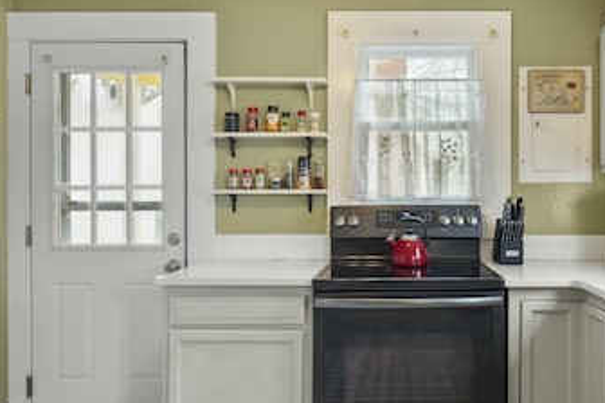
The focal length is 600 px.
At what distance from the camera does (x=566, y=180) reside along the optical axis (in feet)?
9.44

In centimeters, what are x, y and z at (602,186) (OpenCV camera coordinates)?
(151, -8, 286)

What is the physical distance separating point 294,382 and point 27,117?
194cm

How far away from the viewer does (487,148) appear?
2896 millimetres

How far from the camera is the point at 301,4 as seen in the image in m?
3.10

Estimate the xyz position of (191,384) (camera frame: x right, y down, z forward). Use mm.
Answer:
(-428, 728, 2477)

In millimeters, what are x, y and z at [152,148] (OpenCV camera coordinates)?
(-734, -263, 3194)

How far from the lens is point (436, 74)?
9.75 ft

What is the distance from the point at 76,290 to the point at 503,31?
251cm

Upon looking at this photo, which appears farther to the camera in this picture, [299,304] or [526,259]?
[526,259]

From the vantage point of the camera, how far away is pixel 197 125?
10.3 ft

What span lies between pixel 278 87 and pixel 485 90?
1038 millimetres

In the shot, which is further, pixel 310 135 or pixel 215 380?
pixel 310 135

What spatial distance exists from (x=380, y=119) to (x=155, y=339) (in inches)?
62.2

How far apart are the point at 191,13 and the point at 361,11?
849 millimetres

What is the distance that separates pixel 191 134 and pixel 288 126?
487mm

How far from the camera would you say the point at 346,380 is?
231 cm

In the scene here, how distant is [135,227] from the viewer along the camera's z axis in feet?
10.5

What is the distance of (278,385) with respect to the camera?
7.93 ft

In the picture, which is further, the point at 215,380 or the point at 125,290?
the point at 125,290

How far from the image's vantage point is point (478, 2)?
2.96 meters
